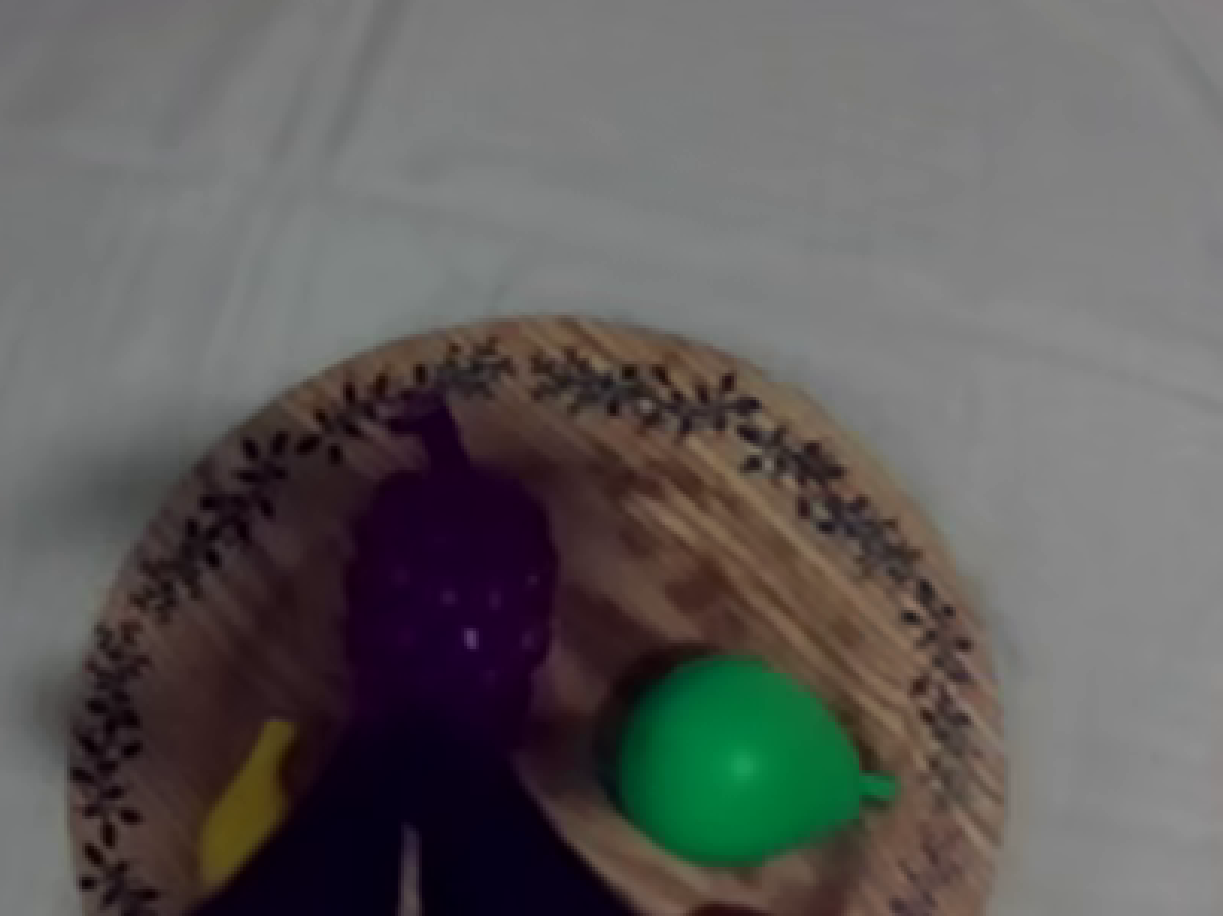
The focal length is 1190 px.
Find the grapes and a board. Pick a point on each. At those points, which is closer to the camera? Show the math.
Grapes: pixel (450, 577), depth ≈ 33.6 cm
Board: pixel (833, 517), depth ≈ 37.5 cm
Depths: 33.6 < 37.5
Closer to the camera: grapes
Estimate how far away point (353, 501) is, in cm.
38.6
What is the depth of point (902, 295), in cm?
39.9
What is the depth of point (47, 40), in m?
0.440
